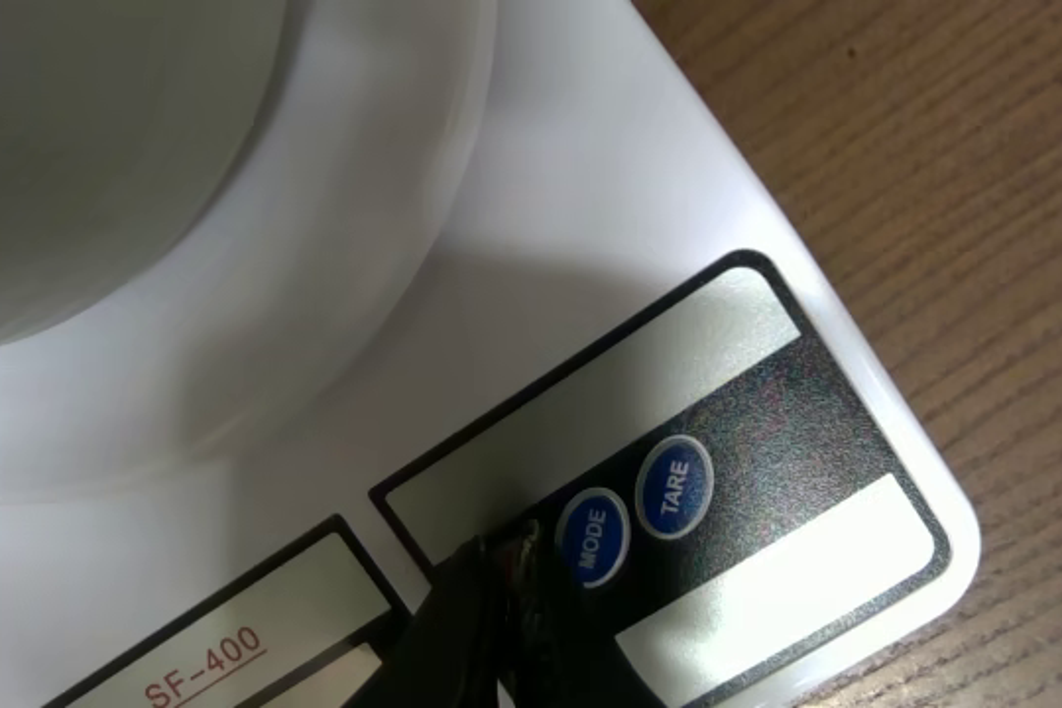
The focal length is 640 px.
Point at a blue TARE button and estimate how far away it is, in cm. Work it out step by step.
Position in the image: (673, 480)
Opposite edges: (659, 535), (692, 436)
Span in pixels = sqrt((692 - 659)^2 + (535 - 436)^2) = 104 px
True span ≈ 1.5 cm
Distance = focal length * true span / span in pixels = 640 * 1.5 / 104 = 9.2 cm
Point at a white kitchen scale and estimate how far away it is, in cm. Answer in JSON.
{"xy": [620, 351], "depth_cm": 9.2}
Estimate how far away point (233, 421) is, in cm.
8.8
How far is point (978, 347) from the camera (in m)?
0.104
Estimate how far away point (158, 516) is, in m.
0.101
